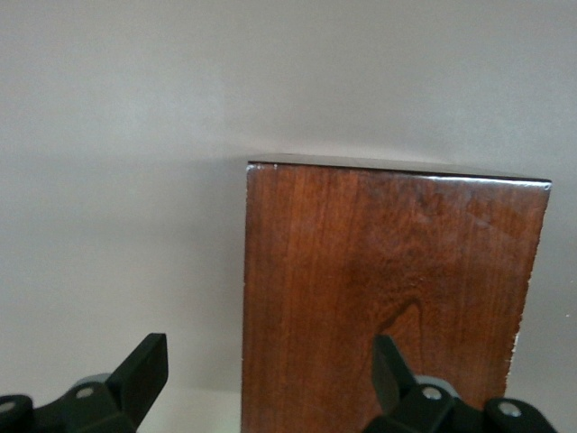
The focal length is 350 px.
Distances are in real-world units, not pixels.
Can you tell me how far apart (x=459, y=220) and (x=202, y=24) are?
1.378 ft

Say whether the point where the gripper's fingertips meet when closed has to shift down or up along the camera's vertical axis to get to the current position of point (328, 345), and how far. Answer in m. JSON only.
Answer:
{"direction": "down", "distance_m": 0.059}

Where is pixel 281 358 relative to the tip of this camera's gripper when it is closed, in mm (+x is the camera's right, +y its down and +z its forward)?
(1, 73, 178)

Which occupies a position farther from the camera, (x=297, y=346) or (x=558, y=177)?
(x=558, y=177)

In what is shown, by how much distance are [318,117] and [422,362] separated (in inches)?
13.20

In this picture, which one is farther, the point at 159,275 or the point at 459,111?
the point at 159,275

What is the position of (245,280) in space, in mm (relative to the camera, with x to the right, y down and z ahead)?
(-43, 57, 328)

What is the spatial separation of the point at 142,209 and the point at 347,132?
33.3 cm

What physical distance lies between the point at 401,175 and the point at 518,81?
1.010 feet

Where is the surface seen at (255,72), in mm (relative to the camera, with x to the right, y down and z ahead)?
(-50, -207, 487)

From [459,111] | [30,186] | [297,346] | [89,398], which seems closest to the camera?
[89,398]

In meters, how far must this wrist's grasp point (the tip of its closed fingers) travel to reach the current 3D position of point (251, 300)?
0.170

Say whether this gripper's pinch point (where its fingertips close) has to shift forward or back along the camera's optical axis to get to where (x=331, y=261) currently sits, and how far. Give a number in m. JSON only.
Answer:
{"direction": "forward", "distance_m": 0.153}

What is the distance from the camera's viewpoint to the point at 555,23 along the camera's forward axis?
448 mm

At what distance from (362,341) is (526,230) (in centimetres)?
17.5

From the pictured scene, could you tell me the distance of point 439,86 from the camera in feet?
1.554

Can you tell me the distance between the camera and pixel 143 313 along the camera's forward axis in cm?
58.2

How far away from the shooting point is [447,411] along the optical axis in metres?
0.097

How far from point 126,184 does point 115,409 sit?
497 millimetres

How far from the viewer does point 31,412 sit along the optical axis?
99 mm

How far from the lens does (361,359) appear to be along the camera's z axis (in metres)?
0.336

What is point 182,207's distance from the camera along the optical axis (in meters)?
0.537

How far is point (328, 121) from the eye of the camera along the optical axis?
1.621ft

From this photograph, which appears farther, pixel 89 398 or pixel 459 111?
pixel 459 111

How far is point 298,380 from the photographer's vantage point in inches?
13.62

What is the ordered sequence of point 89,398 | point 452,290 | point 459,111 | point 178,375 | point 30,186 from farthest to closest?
point 178,375 → point 30,186 → point 459,111 → point 452,290 → point 89,398

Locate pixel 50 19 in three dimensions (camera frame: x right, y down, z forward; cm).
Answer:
(-34.0, -28.4, 49.1)
